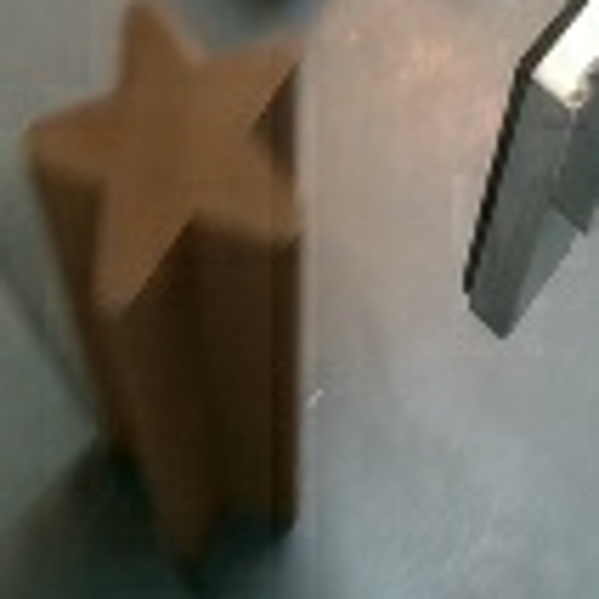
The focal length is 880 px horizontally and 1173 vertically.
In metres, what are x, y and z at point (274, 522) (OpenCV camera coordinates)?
(-0.007, 0.044, 0.236)

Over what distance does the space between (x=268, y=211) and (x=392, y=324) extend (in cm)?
11.5

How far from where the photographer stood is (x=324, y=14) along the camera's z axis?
12.18 inches

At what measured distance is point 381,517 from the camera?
0.783 ft

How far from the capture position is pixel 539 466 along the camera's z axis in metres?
0.24

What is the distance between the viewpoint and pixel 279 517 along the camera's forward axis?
0.23 meters

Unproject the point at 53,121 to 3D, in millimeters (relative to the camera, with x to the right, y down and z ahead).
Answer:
(-46, -25, 160)

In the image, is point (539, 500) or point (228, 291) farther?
point (539, 500)

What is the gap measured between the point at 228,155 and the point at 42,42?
0.569 ft

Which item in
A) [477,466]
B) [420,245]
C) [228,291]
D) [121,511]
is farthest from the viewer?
[420,245]

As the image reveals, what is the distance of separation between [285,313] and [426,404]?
9.5cm

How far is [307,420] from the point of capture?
24.9cm

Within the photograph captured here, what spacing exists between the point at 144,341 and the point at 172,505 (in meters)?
0.06

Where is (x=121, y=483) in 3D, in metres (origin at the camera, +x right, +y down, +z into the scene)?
(-0.046, 0.035, 0.228)

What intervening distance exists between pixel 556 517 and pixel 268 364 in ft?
0.34

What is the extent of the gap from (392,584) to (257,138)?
0.11 meters

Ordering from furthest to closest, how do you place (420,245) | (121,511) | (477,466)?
(420,245)
(477,466)
(121,511)

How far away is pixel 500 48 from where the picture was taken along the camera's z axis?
0.30 metres

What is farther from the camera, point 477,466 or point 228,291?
point 477,466

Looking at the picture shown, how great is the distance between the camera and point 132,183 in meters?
0.15

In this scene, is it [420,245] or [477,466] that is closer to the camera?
[477,466]

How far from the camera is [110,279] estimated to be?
0.15 metres

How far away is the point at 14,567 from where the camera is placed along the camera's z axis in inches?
7.50
